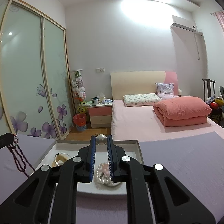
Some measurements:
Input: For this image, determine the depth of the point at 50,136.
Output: Somewhere near 55.2 inches.
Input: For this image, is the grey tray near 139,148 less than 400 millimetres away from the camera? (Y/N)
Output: Y
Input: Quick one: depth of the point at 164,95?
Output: It's 74.5 inches away.
